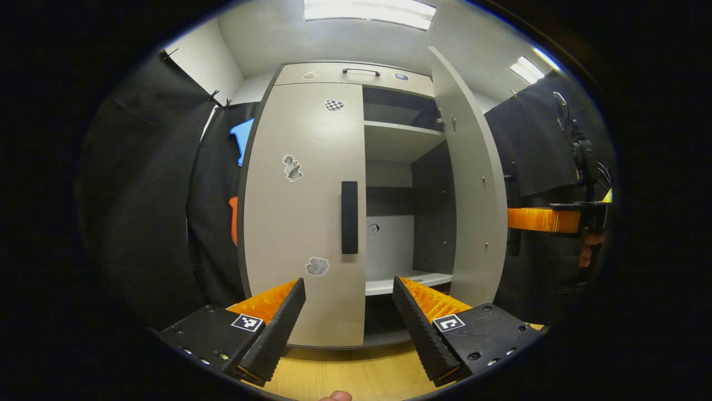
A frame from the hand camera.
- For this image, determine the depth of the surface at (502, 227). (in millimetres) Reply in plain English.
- Along the camera's viewing axis, the surface at (502, 227) is 237 mm out.
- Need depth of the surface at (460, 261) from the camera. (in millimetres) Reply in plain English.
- The image puts the surface at (460, 261) at a depth of 349 mm.
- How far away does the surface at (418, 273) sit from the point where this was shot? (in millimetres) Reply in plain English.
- Judging by eye, the surface at (418, 273) is 523 mm from the camera.
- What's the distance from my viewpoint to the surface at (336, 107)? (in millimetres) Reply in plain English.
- The camera is separated from the surface at (336, 107) by 352 mm.
